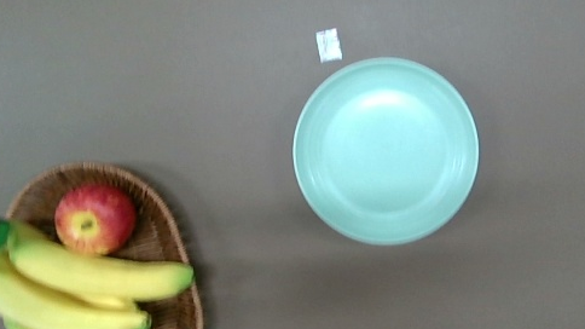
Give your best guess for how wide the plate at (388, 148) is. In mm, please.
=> roughly 198mm
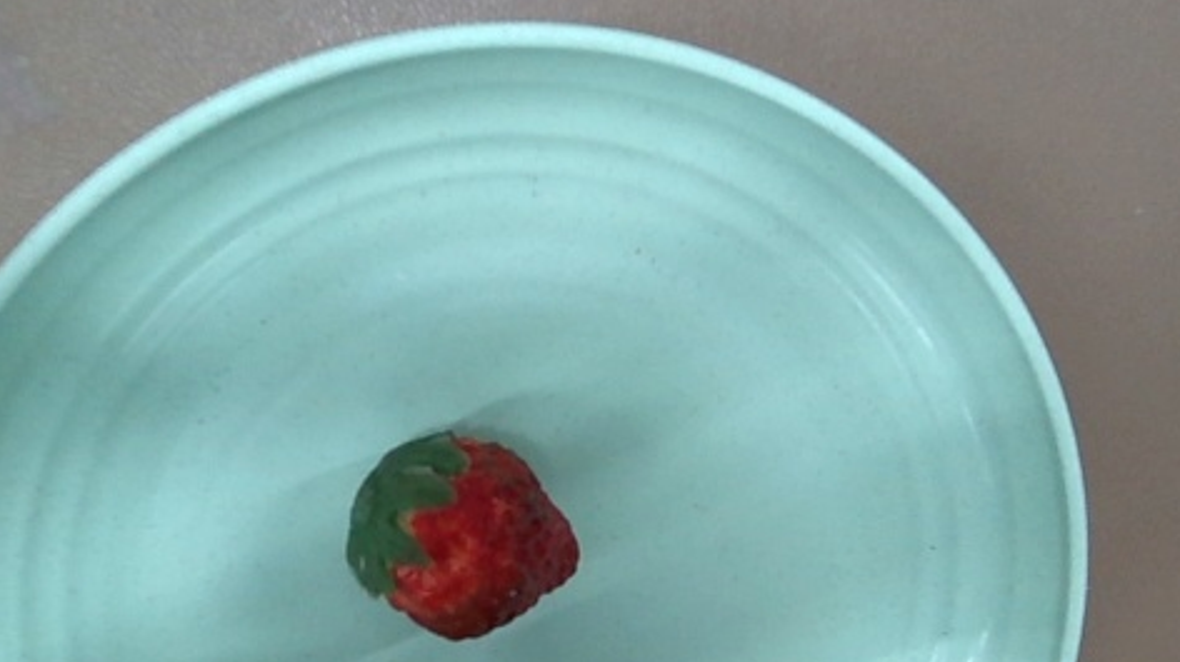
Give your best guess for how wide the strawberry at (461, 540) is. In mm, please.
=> roughly 31mm
